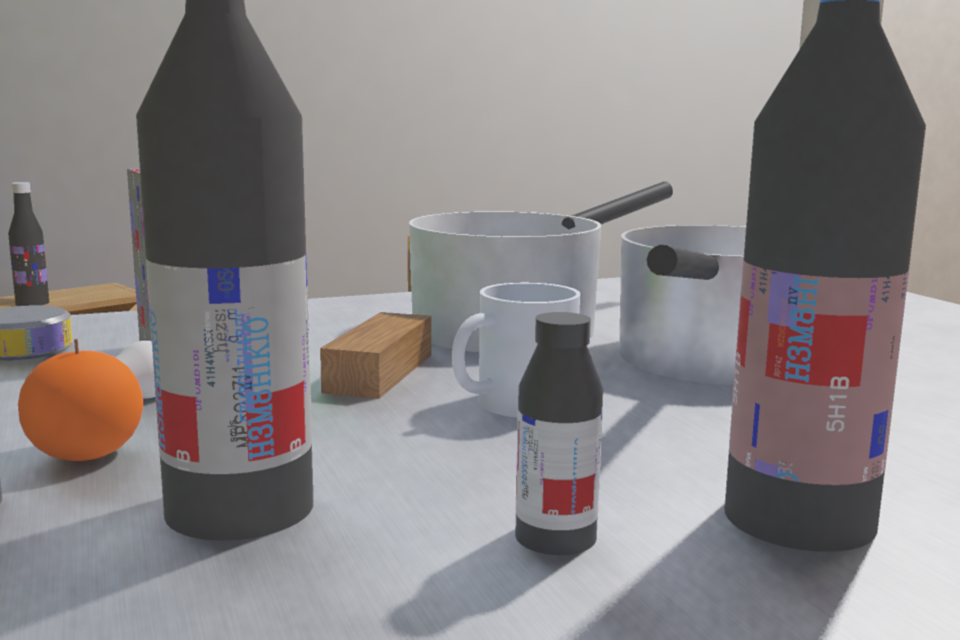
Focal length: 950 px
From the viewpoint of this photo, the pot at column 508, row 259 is 902 mm away.
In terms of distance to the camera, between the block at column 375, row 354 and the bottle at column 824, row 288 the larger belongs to the block.
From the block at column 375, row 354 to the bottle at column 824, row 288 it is 388 mm.
